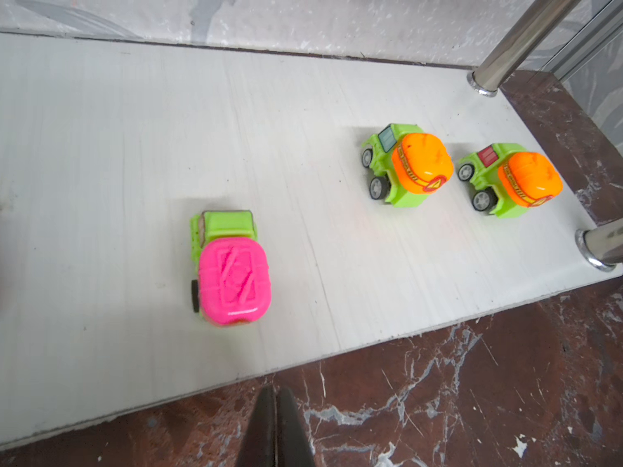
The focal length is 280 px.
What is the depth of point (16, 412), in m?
0.095
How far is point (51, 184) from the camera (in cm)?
12.9
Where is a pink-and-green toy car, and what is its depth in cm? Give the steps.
Pixel: (230, 289)
Edge pixels: (229, 211), (232, 325)
Apparent span = √((232 - 229)² + (325 - 211)²) = 114 px
Actual span ≈ 4.1 cm
Depth = focal length × actual span / apparent span = 280 × 4.1 / 114 = 10.1 cm
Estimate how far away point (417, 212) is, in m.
0.175
